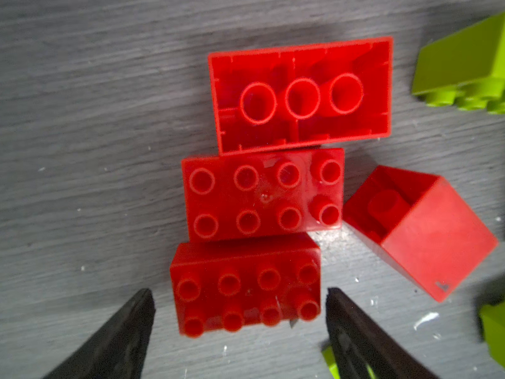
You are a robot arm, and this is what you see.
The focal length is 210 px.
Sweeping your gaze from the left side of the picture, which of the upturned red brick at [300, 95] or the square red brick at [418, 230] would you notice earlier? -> the upturned red brick
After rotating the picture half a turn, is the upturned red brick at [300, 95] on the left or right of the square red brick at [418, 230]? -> right
